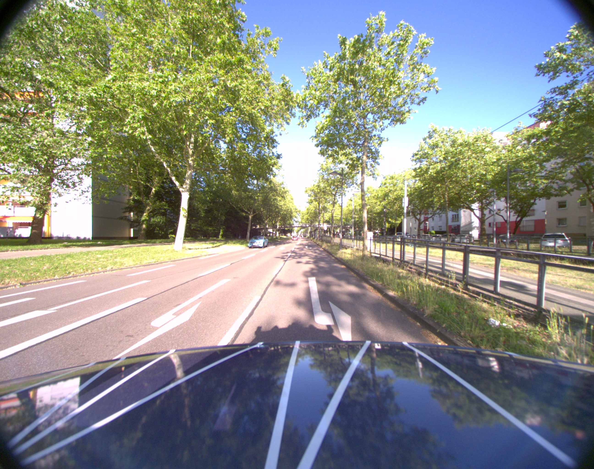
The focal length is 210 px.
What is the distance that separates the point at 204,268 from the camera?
10.9 meters

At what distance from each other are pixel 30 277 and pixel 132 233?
3376 centimetres

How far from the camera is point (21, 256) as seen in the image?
10769 mm

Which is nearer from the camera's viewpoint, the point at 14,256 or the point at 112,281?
the point at 112,281

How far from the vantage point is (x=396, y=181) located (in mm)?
35062

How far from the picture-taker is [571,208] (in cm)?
3222

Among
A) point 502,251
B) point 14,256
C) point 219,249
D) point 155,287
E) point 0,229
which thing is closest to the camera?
point 155,287

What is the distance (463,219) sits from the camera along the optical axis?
46.7m

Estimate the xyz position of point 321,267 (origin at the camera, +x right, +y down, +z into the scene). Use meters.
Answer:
(1.15, 1.53, 10.26)

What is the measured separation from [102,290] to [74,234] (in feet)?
107

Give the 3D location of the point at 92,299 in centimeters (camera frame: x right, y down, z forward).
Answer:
(-575, 174, 582)

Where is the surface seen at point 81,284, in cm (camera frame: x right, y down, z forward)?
(-795, 174, 767)

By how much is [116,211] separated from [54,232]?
7226 mm

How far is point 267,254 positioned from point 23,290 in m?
13.1

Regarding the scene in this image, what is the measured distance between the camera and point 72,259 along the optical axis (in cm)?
1049

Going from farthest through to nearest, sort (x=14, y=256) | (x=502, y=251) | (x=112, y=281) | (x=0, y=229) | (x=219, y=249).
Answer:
(x=0, y=229) → (x=219, y=249) → (x=502, y=251) → (x=14, y=256) → (x=112, y=281)

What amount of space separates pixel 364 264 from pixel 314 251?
10540 mm

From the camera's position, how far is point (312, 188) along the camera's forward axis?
23859 millimetres

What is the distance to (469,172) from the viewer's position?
21276 millimetres

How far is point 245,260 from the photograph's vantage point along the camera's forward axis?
13.9m

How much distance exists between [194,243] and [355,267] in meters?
23.7

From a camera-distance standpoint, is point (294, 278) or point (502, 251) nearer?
point (294, 278)
